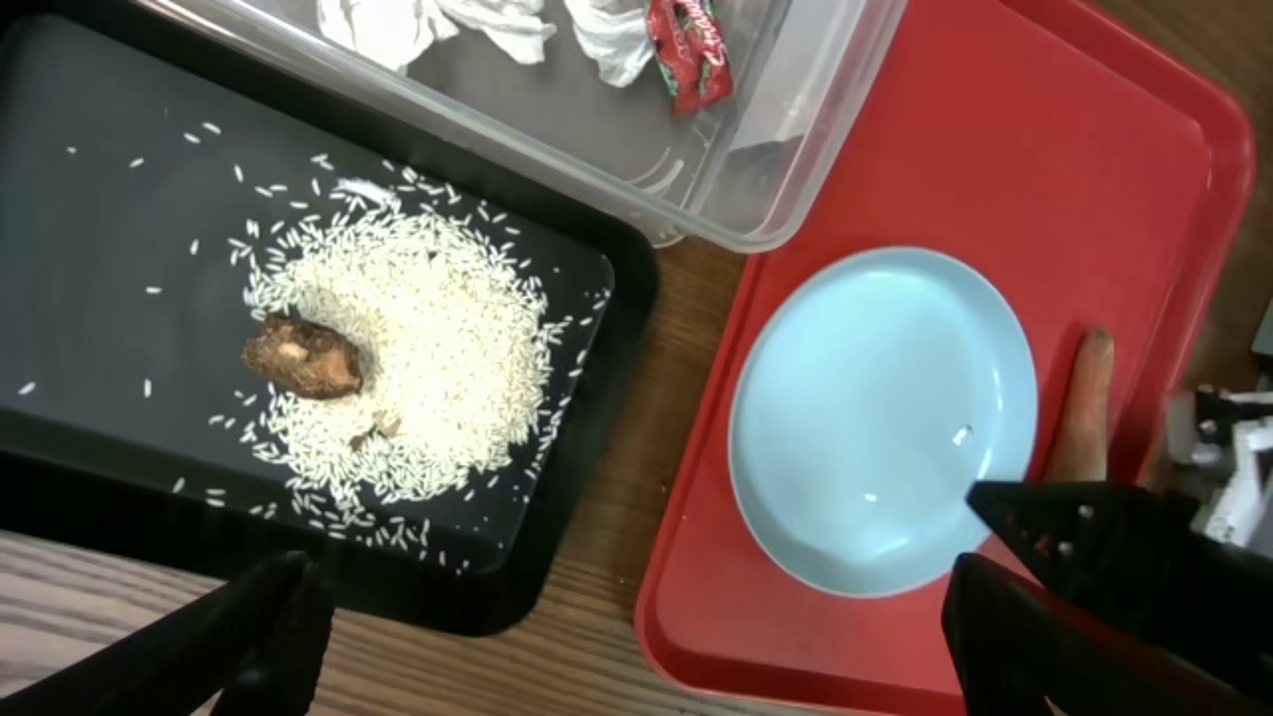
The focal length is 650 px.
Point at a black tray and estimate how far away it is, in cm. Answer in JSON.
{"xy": [104, 219], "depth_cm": 24.8}
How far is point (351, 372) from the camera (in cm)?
26.2
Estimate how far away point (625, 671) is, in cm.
33.8
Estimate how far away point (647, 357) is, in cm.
31.8
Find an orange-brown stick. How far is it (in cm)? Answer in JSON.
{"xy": [1081, 446], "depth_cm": 37.0}
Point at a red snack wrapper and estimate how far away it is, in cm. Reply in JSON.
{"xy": [683, 58], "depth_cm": 26.0}
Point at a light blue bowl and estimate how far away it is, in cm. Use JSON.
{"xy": [886, 398], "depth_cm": 35.3}
